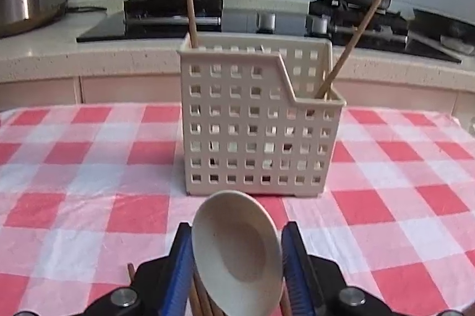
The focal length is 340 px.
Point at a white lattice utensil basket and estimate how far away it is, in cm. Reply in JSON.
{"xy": [256, 131], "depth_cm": 30.8}
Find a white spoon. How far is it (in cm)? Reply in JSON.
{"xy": [235, 241], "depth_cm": 13.9}
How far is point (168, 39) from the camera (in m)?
0.549
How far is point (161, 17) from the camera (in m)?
0.681
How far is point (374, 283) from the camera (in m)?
0.250
